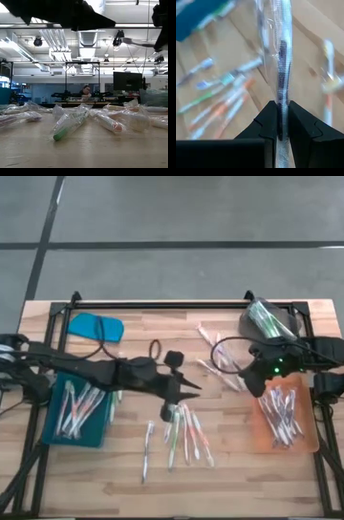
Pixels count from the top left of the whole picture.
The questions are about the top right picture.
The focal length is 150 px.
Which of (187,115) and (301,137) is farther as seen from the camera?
(187,115)

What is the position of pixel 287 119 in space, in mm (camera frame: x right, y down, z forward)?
(17, 22, 93)

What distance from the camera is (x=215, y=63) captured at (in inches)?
15.27

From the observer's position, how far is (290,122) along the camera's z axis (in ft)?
0.289

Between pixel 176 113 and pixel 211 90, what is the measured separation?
11.5cm

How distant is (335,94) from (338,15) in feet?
0.516

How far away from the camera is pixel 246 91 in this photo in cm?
32.5

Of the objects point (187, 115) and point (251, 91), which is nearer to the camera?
point (251, 91)

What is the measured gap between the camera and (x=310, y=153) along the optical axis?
0.199 ft

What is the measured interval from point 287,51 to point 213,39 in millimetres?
372

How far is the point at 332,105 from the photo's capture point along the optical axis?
24.3 cm

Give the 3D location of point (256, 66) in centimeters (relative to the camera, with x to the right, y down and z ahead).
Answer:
(-0.6, -3.8, 33.1)

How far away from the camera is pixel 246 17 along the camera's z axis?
1.269ft

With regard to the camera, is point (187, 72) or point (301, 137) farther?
point (187, 72)

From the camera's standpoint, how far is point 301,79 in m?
0.279

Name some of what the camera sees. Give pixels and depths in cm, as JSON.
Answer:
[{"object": "wrapped toothbrush", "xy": [283, 70], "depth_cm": 8.9}]

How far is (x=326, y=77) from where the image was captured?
0.856 feet

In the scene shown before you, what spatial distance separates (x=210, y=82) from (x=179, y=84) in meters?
0.108
